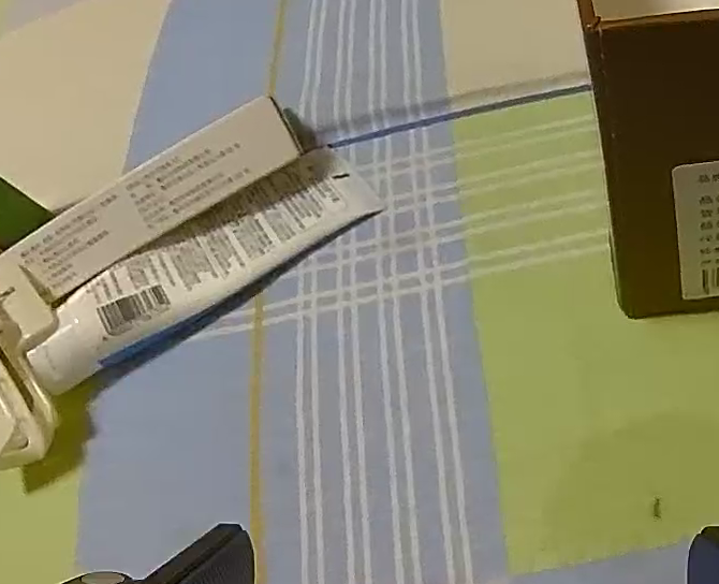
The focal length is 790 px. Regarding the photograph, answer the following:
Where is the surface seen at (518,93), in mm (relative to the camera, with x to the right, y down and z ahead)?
(60, -77, 300)

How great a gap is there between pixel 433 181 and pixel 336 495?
0.119 m

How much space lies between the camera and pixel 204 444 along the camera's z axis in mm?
265

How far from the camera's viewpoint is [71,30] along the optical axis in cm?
43.3

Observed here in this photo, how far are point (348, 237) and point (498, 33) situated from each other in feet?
0.364

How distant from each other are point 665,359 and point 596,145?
0.291ft

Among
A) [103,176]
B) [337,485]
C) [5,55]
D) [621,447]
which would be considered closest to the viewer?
[621,447]

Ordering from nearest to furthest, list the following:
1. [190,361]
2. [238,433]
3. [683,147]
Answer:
[683,147] < [238,433] < [190,361]

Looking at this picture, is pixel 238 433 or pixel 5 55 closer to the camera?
pixel 238 433

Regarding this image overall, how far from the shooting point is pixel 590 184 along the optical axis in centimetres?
27.0

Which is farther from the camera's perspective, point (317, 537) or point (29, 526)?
point (29, 526)

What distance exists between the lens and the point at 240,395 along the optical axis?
27.0 centimetres

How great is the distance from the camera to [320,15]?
1.187 feet

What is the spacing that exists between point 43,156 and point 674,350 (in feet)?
1.008

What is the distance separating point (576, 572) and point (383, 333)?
0.100 metres

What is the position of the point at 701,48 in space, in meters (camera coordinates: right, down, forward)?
(0.065, -0.049, 0.143)

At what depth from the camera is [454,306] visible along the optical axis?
261mm

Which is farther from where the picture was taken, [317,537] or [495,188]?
[495,188]

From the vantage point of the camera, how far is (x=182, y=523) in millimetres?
252

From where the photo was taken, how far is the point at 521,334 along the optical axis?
9.75 inches

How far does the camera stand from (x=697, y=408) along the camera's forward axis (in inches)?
8.50

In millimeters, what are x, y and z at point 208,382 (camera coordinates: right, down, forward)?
(-53, 31, 277)

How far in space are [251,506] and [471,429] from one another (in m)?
0.073
